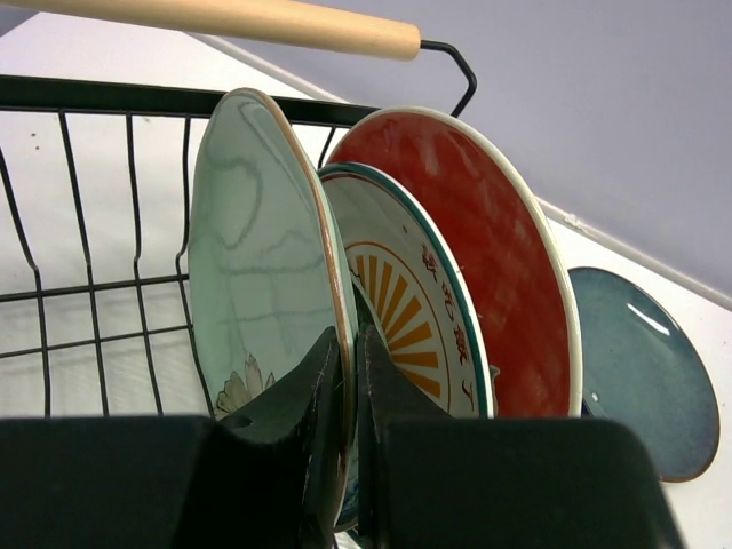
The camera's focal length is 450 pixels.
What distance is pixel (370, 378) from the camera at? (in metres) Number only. 0.094
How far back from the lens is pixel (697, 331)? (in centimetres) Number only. 53.8
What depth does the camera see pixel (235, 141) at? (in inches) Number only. 7.7
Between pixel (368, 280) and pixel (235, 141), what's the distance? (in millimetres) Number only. 87
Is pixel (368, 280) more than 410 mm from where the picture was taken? no
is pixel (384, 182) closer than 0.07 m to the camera no
